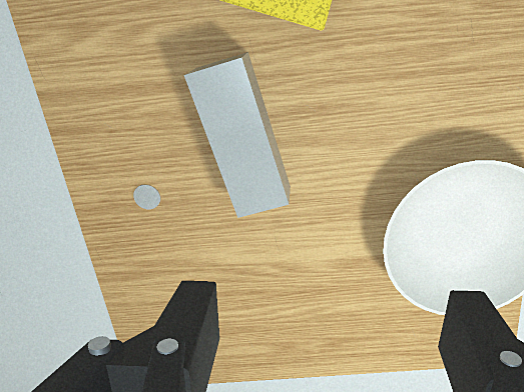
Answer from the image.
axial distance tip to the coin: 281 mm.
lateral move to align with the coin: Left: 154 mm.
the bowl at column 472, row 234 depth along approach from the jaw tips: 282 mm.
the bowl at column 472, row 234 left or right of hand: Right.
